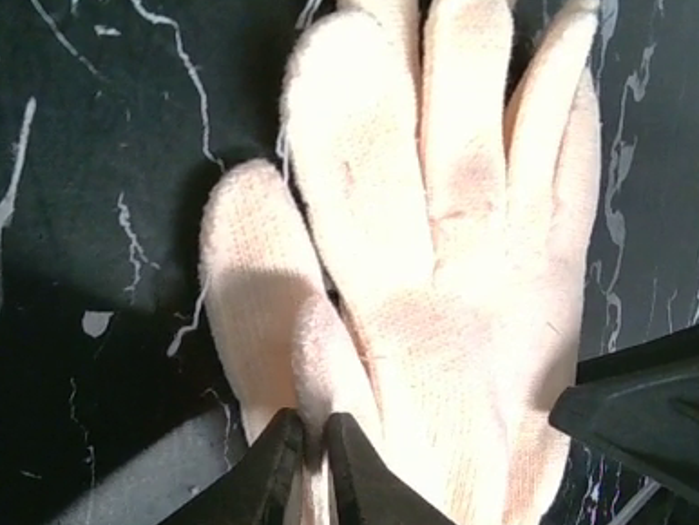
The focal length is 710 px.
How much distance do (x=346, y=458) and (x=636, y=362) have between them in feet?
0.52

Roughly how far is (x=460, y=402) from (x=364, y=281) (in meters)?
0.05

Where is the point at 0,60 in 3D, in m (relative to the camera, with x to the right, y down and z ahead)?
(-0.053, -0.030, 0.108)

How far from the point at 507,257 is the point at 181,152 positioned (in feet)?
0.33

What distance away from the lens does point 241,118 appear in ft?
0.47

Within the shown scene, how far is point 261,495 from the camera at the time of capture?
0.306 ft

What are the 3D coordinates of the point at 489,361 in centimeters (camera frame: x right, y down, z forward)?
(3.9, 2.8, 19.9)

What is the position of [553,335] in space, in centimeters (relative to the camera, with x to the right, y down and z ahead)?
(6.3, 2.3, 22.3)

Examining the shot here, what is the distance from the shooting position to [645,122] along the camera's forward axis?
30.2 centimetres

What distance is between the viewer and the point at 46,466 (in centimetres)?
12.3

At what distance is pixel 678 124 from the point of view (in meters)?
0.33

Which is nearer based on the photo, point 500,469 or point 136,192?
point 136,192

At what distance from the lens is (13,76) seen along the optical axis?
110mm

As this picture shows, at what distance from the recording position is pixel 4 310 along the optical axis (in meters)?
0.11

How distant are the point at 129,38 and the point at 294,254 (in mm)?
51

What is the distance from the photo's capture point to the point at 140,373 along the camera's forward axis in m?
0.14

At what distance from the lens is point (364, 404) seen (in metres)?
0.16

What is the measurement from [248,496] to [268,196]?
2.67 inches

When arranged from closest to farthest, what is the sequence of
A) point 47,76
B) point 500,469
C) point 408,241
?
1. point 47,76
2. point 408,241
3. point 500,469

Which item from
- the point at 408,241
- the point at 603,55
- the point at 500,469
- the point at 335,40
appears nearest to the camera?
the point at 335,40

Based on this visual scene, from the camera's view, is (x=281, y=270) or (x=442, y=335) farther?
(x=442, y=335)

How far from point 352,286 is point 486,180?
49 millimetres
